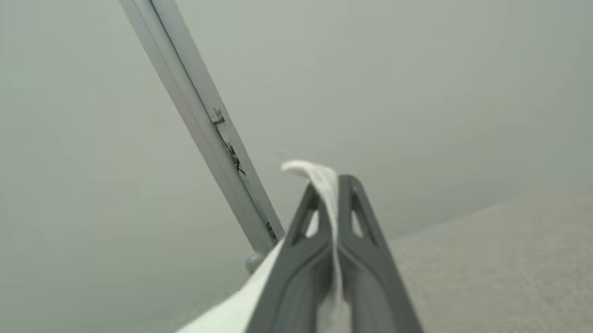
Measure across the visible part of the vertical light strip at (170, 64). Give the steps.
True span ≈ 7.1 cm
Edge pixels: (156, 72), (198, 51)
Apparent span = √((198 - 156)² + (72 - 51)²) = 47 px
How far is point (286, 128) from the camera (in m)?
0.620
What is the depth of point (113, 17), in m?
0.554
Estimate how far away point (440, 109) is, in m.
0.614
